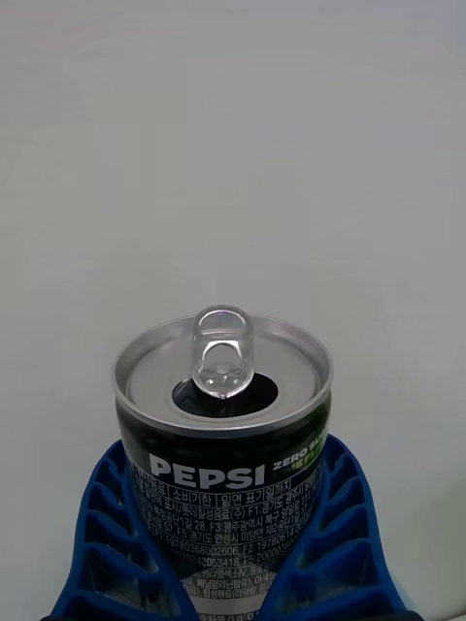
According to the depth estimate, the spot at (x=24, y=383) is 19.2 cm from the camera.
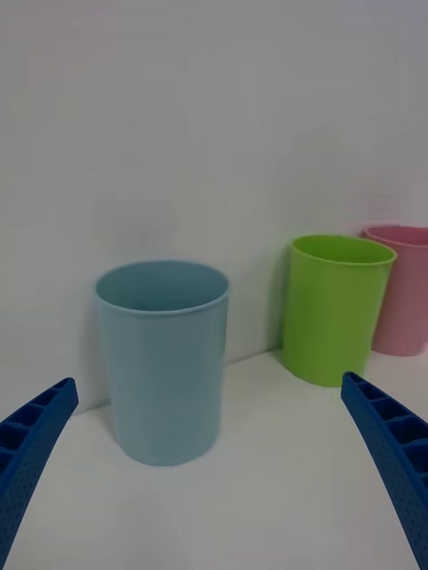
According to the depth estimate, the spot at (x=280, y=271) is 62.9 cm from the camera.
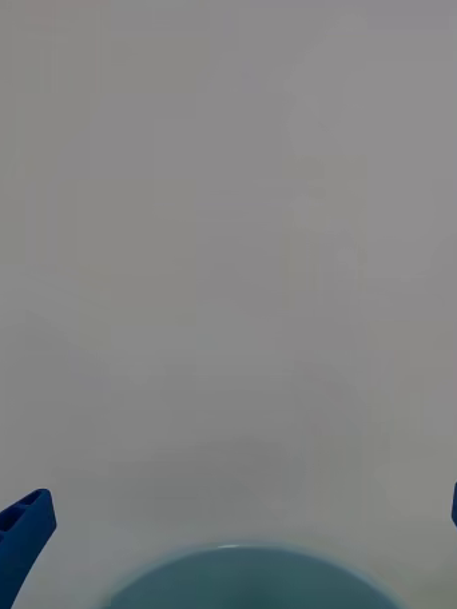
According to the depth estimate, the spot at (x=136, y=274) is 23.5 cm from the camera.
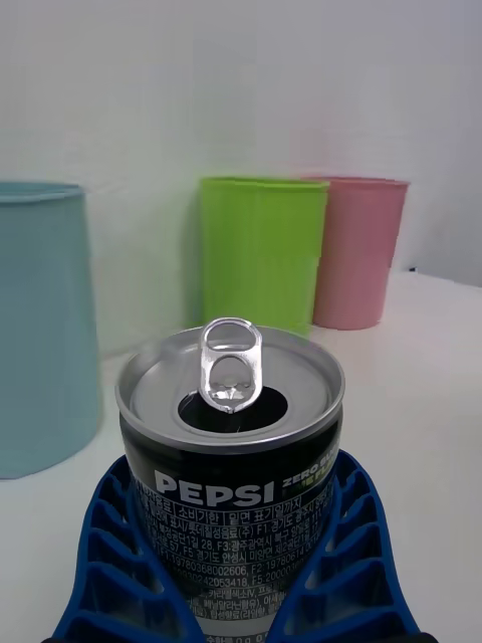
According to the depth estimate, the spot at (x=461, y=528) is 29.2 cm from the camera.
